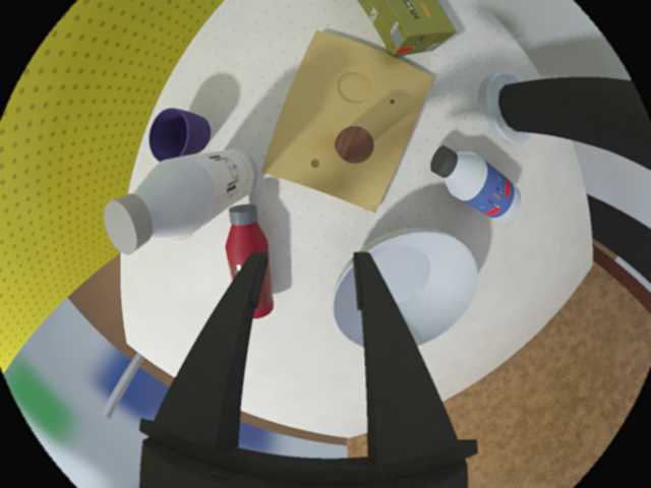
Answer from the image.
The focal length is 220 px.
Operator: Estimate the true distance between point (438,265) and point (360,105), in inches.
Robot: 8 inches
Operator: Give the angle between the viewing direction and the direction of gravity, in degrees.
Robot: 26°
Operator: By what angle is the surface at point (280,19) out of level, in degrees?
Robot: 0°
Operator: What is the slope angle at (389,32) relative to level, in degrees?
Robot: 90°
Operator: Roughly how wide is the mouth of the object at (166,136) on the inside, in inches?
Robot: 2 inches
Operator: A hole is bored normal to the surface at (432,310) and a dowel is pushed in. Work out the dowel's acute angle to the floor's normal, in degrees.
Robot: 49°
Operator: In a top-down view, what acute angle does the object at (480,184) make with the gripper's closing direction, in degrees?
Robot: 20°
